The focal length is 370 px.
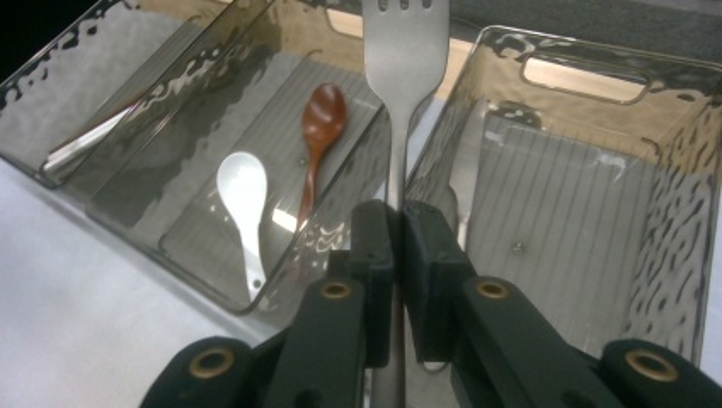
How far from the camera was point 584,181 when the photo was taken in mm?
286

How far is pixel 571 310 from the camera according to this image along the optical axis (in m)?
0.247

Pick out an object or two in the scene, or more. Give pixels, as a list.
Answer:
- metal fork (402, 77)

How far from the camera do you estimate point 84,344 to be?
0.292 metres

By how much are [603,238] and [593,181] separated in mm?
48

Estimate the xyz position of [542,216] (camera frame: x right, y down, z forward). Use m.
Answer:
(0.137, 0.009, 0.278)

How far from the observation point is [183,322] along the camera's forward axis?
0.943ft

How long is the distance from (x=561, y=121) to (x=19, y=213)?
51.5 cm

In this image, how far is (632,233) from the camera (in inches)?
10.37

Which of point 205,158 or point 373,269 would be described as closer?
point 373,269

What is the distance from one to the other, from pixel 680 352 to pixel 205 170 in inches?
13.89

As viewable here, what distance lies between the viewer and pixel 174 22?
1.480ft

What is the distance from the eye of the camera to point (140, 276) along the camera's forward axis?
0.311 m

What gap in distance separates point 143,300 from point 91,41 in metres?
0.279

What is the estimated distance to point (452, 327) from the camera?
0.075 metres

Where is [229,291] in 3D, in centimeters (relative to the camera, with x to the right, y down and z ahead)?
(-10.4, 6.9, 29.1)

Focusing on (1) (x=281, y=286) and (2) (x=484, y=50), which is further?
(2) (x=484, y=50)
